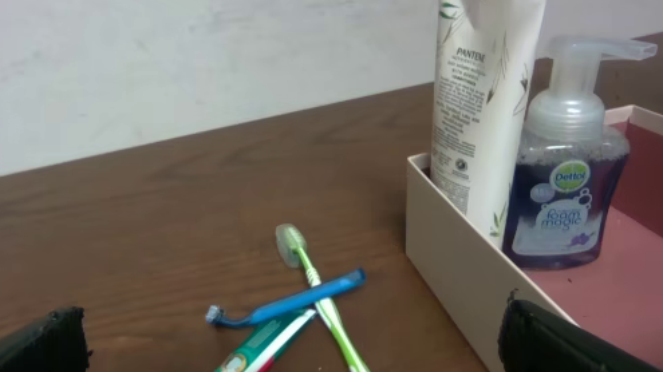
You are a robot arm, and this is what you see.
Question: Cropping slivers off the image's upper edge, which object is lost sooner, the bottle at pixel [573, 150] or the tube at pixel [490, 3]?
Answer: The tube.

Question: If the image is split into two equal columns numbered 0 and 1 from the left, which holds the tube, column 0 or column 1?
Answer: Column 1.

